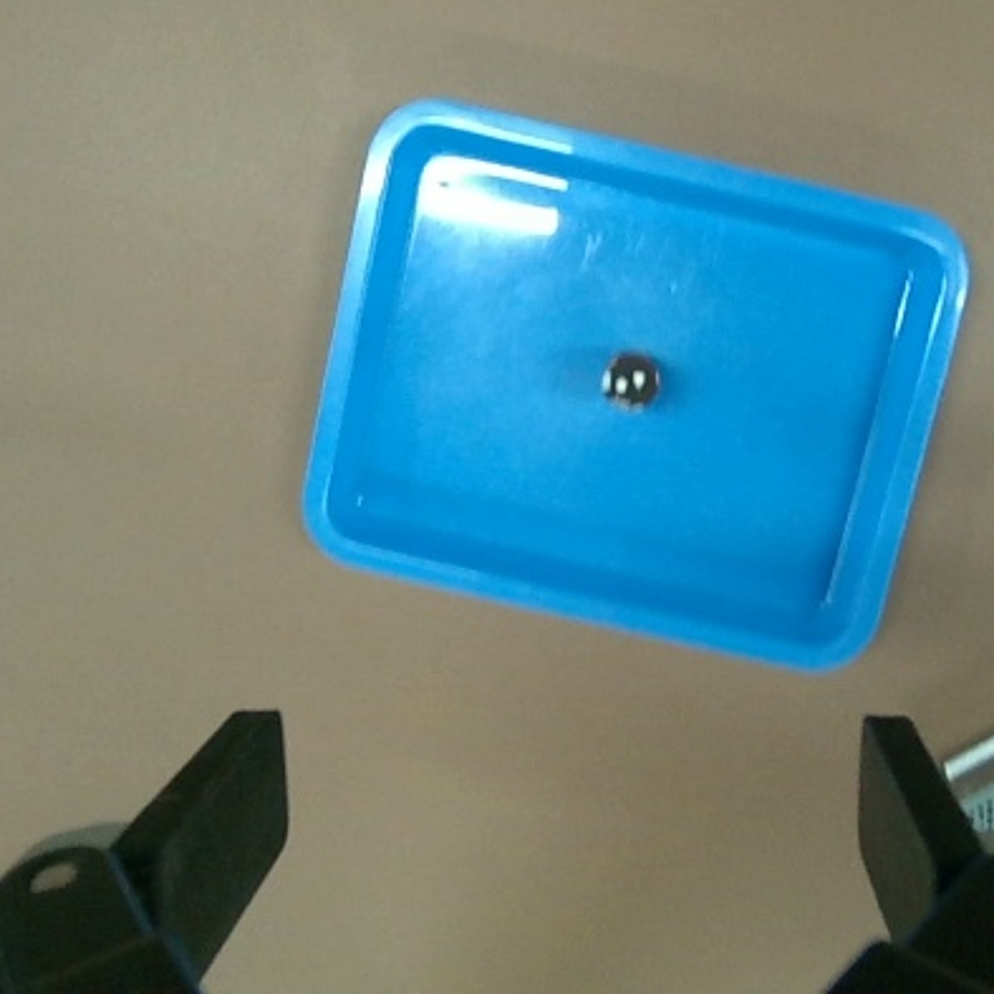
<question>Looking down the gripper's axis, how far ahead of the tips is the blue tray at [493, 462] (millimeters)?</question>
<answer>Approximately 411 millimeters.</answer>
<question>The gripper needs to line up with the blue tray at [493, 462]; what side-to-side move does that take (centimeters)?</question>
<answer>Left by 7.3 centimeters.</answer>
